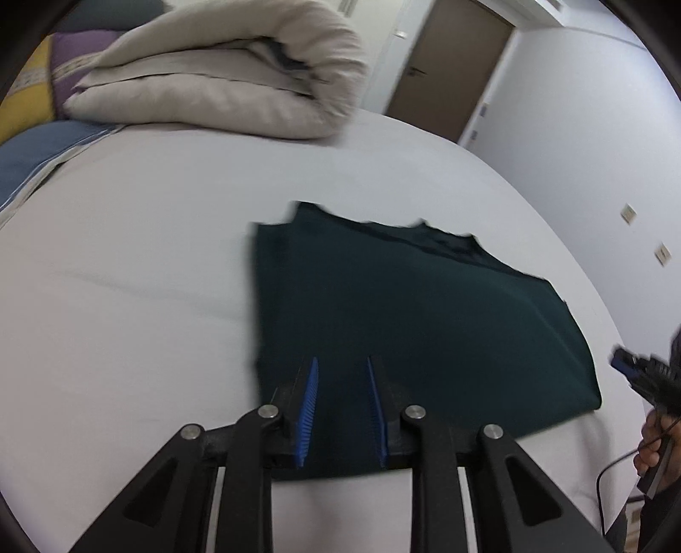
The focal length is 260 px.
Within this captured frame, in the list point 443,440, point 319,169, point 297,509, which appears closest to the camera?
point 443,440

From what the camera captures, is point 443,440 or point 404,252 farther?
point 404,252

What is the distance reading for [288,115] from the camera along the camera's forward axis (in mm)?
417

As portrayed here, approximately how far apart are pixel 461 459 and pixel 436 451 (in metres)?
0.015

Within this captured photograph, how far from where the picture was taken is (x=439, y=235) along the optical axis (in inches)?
13.59

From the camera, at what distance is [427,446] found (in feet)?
0.199

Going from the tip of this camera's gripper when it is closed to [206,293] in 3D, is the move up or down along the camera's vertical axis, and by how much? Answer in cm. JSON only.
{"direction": "up", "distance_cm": 3.2}

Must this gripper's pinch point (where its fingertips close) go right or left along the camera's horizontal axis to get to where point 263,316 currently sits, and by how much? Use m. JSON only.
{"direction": "left", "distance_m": 0.056}

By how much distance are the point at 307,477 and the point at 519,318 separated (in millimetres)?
280

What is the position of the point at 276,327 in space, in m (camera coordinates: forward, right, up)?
(0.177, -0.045, -0.026)

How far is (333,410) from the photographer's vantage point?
15.1cm

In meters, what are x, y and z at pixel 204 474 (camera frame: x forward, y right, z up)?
(0.053, -0.039, -0.053)

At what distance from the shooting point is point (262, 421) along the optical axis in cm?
7.1

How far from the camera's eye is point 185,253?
0.212m

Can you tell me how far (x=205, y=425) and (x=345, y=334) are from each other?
0.381ft

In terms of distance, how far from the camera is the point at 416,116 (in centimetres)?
209.2

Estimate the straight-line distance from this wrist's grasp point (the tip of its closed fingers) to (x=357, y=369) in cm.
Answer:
4.5

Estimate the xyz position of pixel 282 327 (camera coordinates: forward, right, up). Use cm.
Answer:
(17.8, -4.0, -2.6)

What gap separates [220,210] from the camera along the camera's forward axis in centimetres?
26.5

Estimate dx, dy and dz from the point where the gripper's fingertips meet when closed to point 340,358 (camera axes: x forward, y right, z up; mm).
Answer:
(42, 0, -11)

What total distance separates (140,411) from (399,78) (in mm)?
2756

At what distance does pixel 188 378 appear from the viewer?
146 mm

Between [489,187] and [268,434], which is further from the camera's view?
[489,187]

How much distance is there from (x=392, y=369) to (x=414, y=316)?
0.053 metres

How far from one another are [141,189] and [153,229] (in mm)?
108

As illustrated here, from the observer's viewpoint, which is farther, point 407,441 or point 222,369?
point 222,369

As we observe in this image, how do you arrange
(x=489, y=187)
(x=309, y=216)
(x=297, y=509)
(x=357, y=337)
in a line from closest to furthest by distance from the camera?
(x=297, y=509), (x=357, y=337), (x=309, y=216), (x=489, y=187)
